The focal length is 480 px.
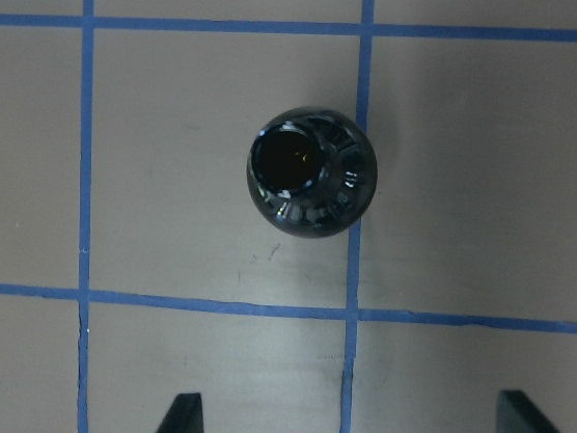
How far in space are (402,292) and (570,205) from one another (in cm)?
15.8

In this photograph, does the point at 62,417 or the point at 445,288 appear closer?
the point at 445,288

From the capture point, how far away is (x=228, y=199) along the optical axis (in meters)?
0.425

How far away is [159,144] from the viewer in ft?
1.408

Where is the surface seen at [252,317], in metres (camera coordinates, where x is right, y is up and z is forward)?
(-0.032, -0.090, 0.428)

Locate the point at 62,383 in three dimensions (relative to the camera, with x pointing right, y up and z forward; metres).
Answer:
(-0.210, -0.156, 0.453)

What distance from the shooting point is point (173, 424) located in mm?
126

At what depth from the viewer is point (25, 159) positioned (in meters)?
0.444

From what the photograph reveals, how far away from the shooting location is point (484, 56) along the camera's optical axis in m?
0.393

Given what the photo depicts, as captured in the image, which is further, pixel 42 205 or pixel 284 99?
pixel 42 205

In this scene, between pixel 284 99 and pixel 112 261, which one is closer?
pixel 284 99

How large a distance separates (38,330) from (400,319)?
0.331 meters

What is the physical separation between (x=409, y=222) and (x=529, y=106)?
0.450ft

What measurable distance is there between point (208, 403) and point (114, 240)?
0.170 m

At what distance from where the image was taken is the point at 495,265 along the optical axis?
401mm

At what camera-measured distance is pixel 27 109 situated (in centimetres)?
44.1

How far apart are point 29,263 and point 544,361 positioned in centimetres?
46.7

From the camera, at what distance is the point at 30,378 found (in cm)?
45.6

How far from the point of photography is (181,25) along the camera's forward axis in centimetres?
42.1

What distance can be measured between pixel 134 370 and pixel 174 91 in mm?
253

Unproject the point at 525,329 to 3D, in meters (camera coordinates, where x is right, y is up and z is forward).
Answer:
(0.204, -0.097, 0.401)
